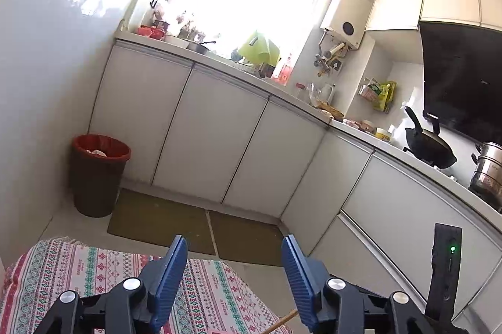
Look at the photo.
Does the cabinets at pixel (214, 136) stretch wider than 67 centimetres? nope
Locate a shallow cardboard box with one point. not in this picture
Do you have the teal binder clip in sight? nope
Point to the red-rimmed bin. (99, 177)
